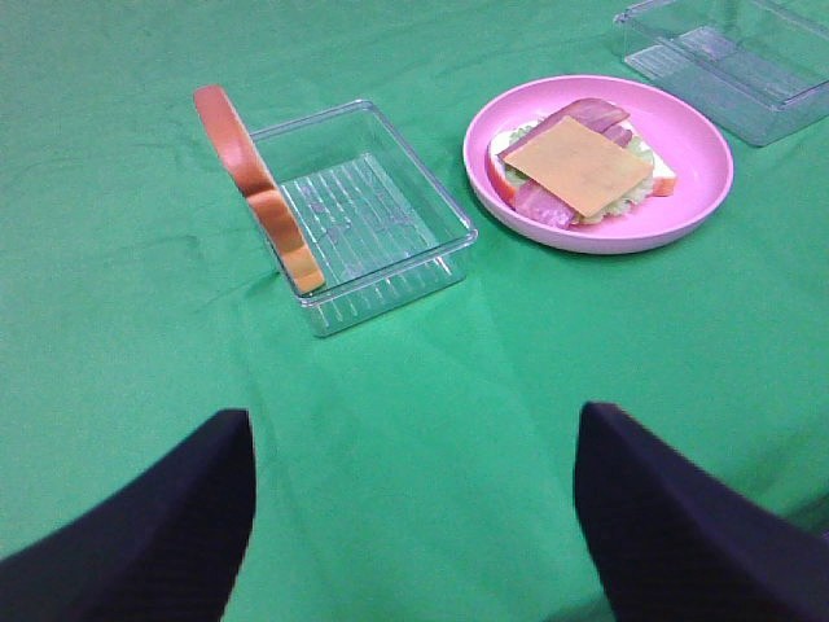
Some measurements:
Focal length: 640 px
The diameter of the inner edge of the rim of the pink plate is 19.9 centimeters.
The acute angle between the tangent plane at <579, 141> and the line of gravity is 87 deg.
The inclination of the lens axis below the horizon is 52 deg.
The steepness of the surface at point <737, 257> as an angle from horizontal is 0 deg.
